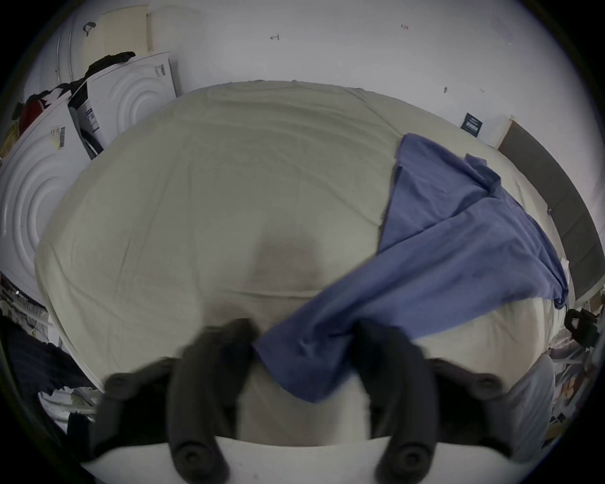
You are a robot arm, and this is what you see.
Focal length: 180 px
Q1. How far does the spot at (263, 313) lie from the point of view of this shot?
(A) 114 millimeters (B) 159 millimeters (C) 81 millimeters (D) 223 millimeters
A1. A

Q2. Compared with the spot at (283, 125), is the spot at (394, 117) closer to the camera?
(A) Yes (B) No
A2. B

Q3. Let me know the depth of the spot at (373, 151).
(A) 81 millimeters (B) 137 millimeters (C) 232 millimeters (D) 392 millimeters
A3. C

